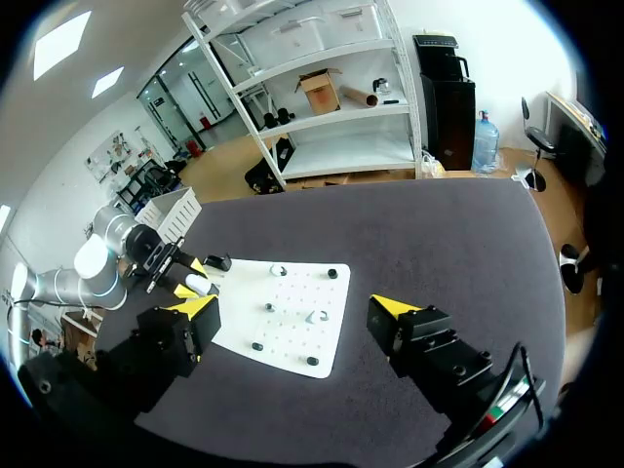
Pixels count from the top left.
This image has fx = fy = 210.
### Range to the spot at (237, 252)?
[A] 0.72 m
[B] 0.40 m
B

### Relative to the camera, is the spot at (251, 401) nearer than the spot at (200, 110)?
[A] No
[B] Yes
B

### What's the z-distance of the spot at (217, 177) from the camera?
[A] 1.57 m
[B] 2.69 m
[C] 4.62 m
B

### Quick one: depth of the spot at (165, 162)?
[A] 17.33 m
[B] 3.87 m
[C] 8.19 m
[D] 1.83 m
B

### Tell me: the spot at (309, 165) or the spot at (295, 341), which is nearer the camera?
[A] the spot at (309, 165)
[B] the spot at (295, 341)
B

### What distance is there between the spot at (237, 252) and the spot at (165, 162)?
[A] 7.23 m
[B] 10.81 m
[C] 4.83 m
C

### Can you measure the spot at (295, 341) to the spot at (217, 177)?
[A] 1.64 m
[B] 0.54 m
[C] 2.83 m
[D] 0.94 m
C

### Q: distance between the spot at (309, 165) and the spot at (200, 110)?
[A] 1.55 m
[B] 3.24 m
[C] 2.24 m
B

